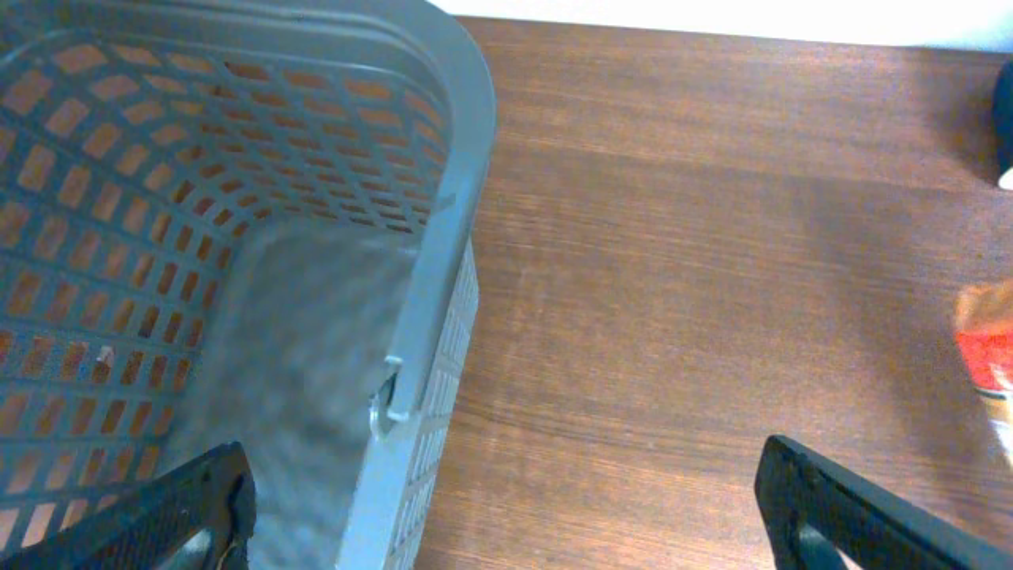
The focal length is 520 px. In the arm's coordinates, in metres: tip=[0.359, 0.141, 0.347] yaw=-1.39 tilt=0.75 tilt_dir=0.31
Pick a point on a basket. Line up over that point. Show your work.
Basket: pixel (247, 140)
Spot straight below the gripper: (554, 443)
Offset right in the image ≈ -0.203 m
Offset up in the image ≈ 0.199 m
Image right, in the arm's axes = (cos(yaw), sin(yaw)) = (cos(-1.39), sin(-1.39)) = (0.180, -0.984)
Image up, in the arm's axes = (-sin(yaw), cos(yaw)) = (0.984, 0.180)
Move = offset right · image right + offset up · image up = -0.203 · (0.180, -0.984) + 0.199 · (0.984, 0.180) = (0.159, 0.236) m
New position = tip + move = (0.359, 0.141) + (0.159, 0.236) = (0.518, 0.377) m
Distance to move = √(0.159² + 0.236²) = 0.285 m
Lined up already (within 0.02 m)? 0.285 ≥ 0.02, so no
